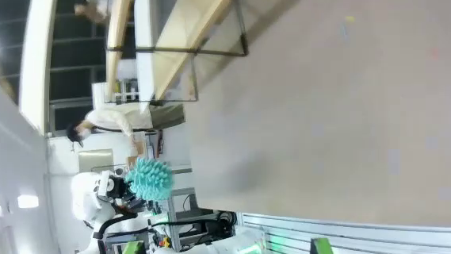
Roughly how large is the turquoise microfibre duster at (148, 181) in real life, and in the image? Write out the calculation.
Physical size ~ 10.6 cm
Opposite edges: (143, 199), (156, 160)
Size in pixels = sqrt((156 - 143)**2 + (199 - 160)**2) = 41 px
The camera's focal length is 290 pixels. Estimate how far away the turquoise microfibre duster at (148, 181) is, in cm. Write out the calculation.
Depth = focal length * physical size / size in pixels = 290 * 10.6 / 41 = 75.0 cm
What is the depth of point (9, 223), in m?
2.707
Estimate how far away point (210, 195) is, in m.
1.078
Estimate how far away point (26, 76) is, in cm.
420.4
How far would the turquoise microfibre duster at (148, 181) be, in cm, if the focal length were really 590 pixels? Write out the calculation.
Depth = focal length * physical size / size in pixels = 590 * 10.6 / 41 = 152.5 cm
